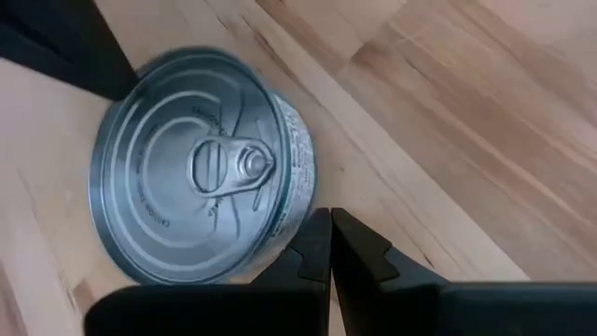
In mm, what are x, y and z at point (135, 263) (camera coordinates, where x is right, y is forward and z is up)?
(-60, 106, -33)

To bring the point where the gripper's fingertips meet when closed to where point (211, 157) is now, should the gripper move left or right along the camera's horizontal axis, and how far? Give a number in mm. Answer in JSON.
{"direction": "left", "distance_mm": 42}

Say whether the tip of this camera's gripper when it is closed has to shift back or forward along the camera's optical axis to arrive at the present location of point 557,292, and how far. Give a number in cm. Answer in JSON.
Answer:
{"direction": "back", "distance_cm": 7.4}

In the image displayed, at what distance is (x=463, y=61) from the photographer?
0.348 feet

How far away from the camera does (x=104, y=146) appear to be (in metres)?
0.12

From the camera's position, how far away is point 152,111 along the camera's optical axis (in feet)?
0.37

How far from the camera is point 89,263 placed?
0.532 feet

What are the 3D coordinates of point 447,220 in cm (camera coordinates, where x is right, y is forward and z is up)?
(4.9, 10.3, -1.8)

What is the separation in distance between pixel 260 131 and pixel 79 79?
6.7 centimetres

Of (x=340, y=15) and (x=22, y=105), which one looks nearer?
(x=340, y=15)

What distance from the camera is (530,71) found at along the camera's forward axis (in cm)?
9.9

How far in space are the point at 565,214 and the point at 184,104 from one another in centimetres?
12.9

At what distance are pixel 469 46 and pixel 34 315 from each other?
26.0 cm

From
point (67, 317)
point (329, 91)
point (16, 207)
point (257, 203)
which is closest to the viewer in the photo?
point (257, 203)

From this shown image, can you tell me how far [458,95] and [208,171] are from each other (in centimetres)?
9.0

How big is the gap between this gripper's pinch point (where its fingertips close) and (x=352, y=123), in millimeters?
38

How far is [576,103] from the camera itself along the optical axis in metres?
0.09

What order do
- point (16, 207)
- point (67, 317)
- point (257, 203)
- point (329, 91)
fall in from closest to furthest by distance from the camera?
point (257, 203), point (329, 91), point (67, 317), point (16, 207)

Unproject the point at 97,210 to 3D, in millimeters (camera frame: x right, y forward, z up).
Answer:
(-79, 114, -16)

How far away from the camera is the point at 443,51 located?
0.357 ft

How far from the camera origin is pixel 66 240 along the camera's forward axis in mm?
170

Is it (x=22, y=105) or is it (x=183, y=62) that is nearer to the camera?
(x=183, y=62)

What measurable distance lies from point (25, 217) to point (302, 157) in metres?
0.20

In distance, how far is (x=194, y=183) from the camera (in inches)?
4.03

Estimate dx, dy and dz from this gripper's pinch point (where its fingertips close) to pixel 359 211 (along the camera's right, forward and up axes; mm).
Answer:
(10, 5, 3)

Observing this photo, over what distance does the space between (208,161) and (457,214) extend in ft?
0.28

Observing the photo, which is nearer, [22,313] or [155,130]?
[155,130]
